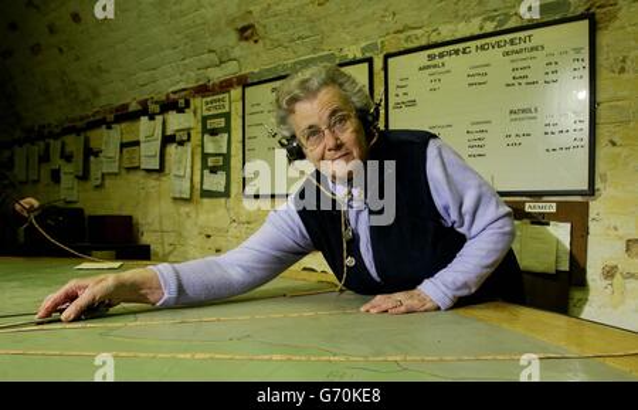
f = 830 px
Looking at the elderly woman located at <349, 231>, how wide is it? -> roughly 0.53 m
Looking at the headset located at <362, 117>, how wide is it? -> roughly 0.16 m
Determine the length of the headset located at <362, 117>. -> roughly 0.23 m
